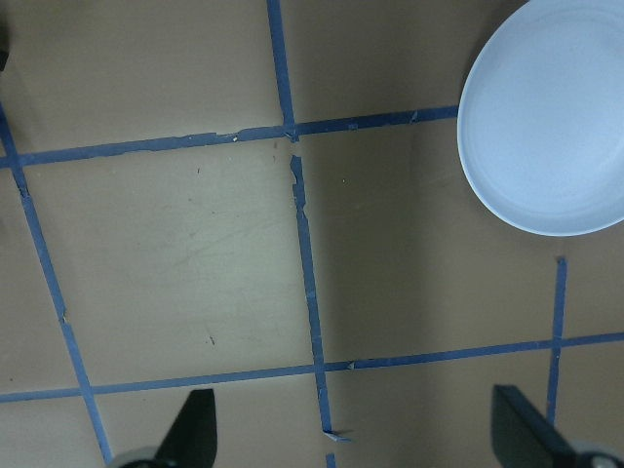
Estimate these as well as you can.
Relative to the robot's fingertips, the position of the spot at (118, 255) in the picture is higher.
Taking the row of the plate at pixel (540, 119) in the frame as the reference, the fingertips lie below it.
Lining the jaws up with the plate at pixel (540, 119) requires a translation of 0.181 m to the right and 0.132 m up.
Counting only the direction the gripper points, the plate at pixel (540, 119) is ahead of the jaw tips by 0.239 m.
